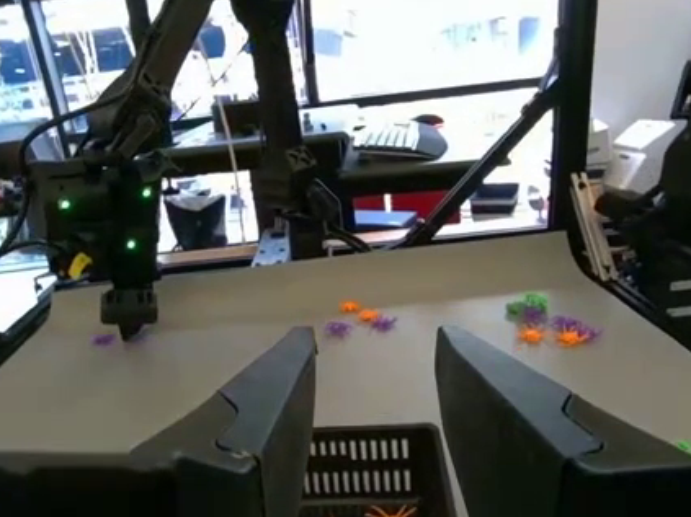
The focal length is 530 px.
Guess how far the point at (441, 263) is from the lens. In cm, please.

72.6

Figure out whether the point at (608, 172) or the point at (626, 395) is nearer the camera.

point at (626, 395)

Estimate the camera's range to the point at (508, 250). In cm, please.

74.0

